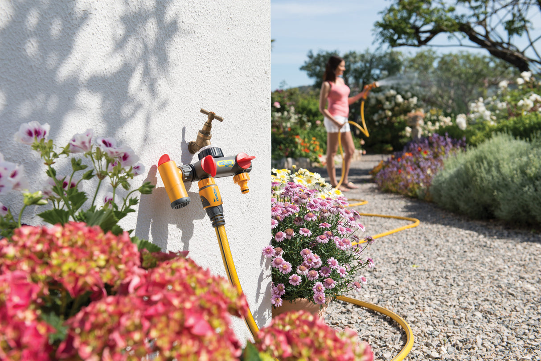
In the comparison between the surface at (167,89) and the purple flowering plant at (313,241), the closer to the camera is the surface at (167,89).
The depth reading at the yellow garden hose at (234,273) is 84 centimeters.
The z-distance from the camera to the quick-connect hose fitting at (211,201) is 83 centimeters.
